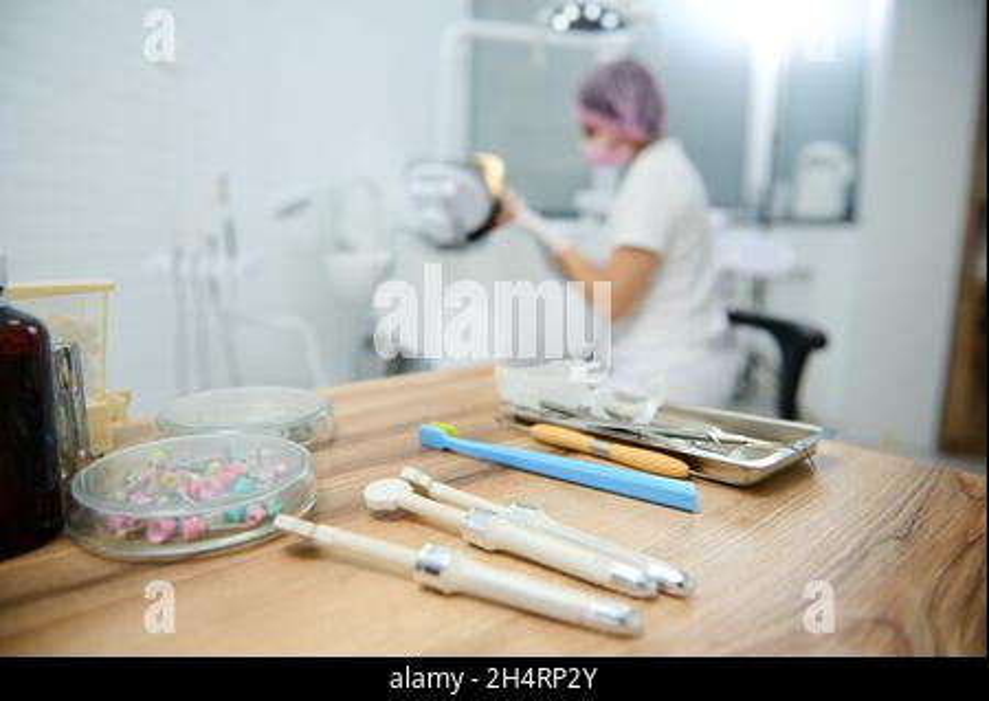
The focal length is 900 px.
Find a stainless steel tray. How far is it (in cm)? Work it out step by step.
Position in the image: (704, 453)
Opposite edges: (502, 409), (814, 449)
Size in pixels = √((814 - 502)² + (449 - 409)²) = 315 px
True size ≈ 16.4 cm
Distance = focal length · true size / size in pixels = 900 · 16.4 / 315 = 46.9 cm
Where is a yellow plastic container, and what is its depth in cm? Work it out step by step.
Position in the image: (89, 335)
Opposite edges: (56, 282), (110, 449)
Size in pixels = √((110 - 56)² + (449 - 282)²) = 176 px
True size ≈ 9.0 cm
Distance = focal length · true size / size in pixels = 900 · 9.0 / 176 = 46.0 cm
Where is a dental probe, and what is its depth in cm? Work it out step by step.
Position in the image: (473, 576)
Opposite edges: (275, 524), (640, 625)
Size in pixels = √((640 - 275)² + (625 - 524)²) = 379 px
True size ≈ 14.9 cm
Distance = focal length · true size / size in pixels = 900 · 14.9 / 379 = 35.4 cm
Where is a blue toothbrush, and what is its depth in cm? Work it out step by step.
Position in the image: (568, 469)
Opposite edges: (420, 434), (695, 499)
Size in pixels = √((695 - 420)² + (499 - 434)²) = 283 px
True size ≈ 14.1 cm
Distance = focal length · true size / size in pixels = 900 · 14.1 / 283 = 44.8 cm
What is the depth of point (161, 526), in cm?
38.2
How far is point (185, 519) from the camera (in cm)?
38.3
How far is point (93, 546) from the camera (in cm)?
38.7
